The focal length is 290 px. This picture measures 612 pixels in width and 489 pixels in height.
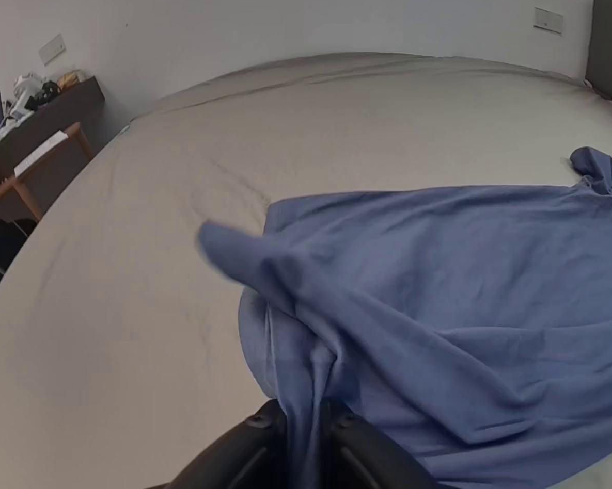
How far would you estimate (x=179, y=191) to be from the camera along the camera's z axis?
459mm

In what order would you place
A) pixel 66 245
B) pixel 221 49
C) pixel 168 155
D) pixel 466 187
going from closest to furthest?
pixel 466 187
pixel 66 245
pixel 168 155
pixel 221 49

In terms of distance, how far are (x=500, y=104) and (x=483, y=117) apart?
0.136m

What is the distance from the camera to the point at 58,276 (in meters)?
0.376

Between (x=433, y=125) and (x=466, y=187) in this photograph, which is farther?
(x=433, y=125)

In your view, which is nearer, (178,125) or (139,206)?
(139,206)

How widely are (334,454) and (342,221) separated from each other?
0.803ft

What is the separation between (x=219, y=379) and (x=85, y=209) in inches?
20.90

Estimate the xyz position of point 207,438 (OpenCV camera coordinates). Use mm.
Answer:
(-80, 154, 191)

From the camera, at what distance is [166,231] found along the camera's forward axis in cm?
38.8

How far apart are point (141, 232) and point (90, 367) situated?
214mm

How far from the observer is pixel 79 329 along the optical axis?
0.291m

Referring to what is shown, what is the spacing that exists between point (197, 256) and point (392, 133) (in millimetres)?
384

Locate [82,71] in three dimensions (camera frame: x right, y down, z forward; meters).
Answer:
(-1.034, -0.849, 0.965)

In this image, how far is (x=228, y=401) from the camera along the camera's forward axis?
0.212 metres

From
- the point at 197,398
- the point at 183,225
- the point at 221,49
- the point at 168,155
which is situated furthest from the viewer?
the point at 221,49

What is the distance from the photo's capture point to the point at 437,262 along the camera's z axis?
0.789ft

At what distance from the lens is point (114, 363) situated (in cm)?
25.0

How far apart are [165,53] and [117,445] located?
1.340 metres

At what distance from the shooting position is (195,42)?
96.6 centimetres

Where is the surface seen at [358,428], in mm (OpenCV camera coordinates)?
(17, 57, 78)

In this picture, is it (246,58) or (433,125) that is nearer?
(433,125)

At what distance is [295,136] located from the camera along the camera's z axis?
523mm
